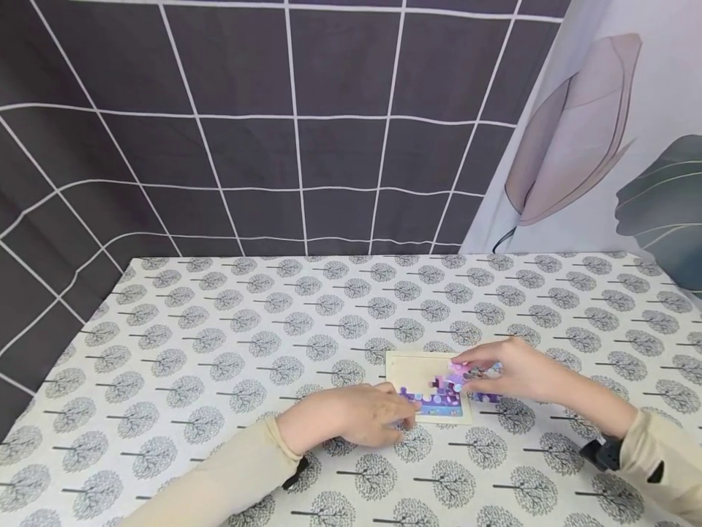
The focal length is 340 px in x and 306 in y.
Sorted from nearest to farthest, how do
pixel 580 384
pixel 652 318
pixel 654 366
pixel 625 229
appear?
pixel 580 384 < pixel 654 366 < pixel 652 318 < pixel 625 229

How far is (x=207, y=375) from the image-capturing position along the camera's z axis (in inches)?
19.42

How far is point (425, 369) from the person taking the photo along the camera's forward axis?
1.645 feet

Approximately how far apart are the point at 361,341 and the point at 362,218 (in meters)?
0.23

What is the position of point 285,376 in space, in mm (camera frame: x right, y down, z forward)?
(-95, 181, 494)

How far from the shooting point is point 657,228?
61.1cm

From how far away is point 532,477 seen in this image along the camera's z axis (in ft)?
1.30

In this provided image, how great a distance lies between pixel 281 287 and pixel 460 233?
1.140 feet

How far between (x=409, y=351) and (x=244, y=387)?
0.24 metres

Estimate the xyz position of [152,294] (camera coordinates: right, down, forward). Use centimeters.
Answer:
(-34.7, 6.0, 60.0)

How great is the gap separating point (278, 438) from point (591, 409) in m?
0.31

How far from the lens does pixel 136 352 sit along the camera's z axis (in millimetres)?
519

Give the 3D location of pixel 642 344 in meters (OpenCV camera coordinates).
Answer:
(0.443, 0.137, 0.523)

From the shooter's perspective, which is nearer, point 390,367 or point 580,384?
point 580,384

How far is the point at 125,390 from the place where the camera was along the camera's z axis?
47.7 cm

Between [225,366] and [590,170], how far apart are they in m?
0.64

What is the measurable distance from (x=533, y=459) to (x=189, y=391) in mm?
452

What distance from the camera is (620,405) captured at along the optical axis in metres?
0.34

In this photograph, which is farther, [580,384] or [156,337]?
[156,337]

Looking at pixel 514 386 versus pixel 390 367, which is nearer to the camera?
pixel 514 386

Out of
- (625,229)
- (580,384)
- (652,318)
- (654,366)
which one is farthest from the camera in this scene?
(625,229)

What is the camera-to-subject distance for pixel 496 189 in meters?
0.56

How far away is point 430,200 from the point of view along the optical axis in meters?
0.58
